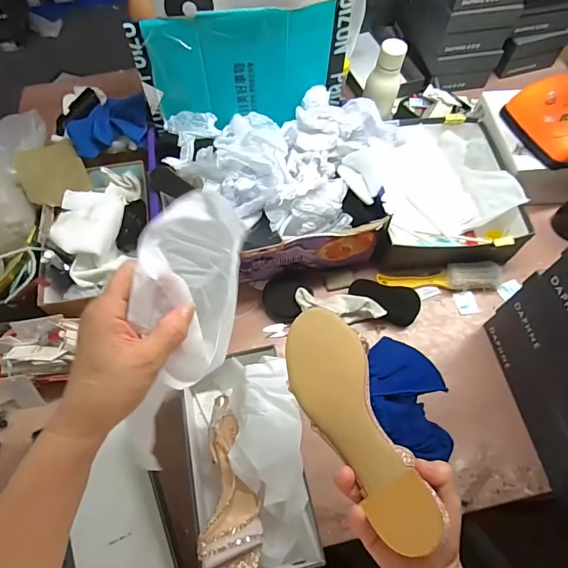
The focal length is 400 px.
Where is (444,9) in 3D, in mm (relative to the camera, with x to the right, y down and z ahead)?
(340, -585, 877)

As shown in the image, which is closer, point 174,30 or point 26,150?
point 174,30

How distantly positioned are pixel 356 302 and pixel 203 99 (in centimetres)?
46.2

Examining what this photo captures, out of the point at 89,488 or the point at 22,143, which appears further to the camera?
the point at 22,143

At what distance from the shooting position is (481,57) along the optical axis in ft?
3.152

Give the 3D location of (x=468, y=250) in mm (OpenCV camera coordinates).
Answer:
(332, -60, 745)

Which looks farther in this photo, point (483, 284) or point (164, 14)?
point (483, 284)

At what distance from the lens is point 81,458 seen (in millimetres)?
269

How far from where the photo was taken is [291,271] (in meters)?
0.753

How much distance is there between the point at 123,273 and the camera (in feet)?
0.920

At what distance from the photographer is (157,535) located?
576 mm

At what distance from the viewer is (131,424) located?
62.0 cm

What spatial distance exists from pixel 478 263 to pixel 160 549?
713mm

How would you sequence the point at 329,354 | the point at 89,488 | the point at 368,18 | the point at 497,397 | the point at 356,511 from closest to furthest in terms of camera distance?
the point at 356,511, the point at 329,354, the point at 89,488, the point at 497,397, the point at 368,18

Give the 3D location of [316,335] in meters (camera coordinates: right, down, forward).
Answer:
(0.030, 0.049, 0.385)

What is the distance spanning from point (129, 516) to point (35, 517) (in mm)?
386

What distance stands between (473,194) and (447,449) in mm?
471

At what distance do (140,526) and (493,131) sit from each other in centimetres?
94.6

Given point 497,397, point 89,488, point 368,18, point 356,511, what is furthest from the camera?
point 368,18

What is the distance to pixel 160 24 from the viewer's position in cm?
61.6

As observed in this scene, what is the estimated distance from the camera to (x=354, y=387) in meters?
0.357

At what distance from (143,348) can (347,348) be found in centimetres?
18.2

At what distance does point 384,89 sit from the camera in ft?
2.587
